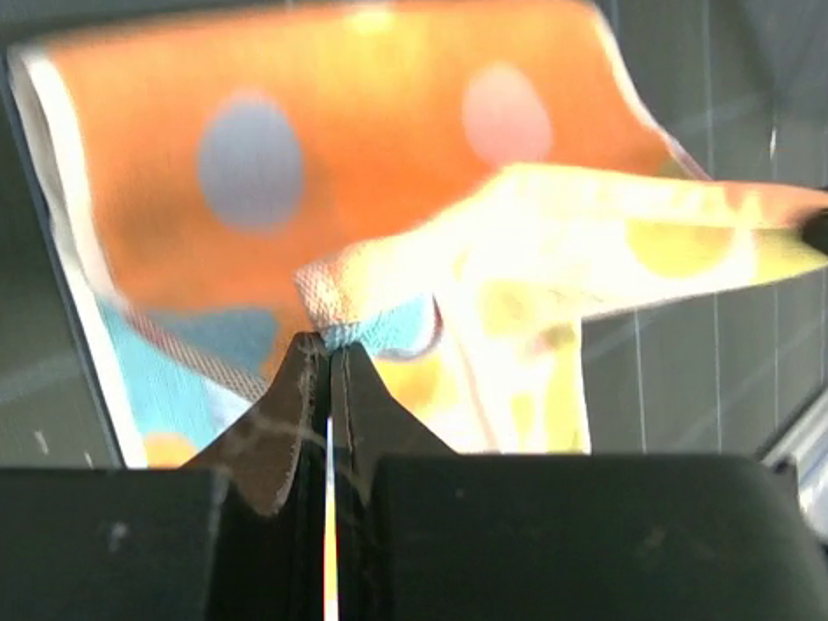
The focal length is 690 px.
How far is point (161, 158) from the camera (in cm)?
21.6
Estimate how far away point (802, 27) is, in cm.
52.2
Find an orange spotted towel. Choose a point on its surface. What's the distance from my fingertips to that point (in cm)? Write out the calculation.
Where the fingertips would meet: pixel (329, 352), depth ≈ 14.9 cm
Orange spotted towel: pixel (266, 175), depth ≈ 23.9 cm
Ahead = object depth - fingertip depth = 23.9 - 14.9 = 9.0 cm
Right of the fingertips ≈ -2.4 cm
Down from the fingertips ≈ -5.0 cm
Distance = √(ahead² + right² + down²) = √(9.0² + (-2.4)² + (-5.0)²) = 10.6 cm
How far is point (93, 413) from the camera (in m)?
0.220
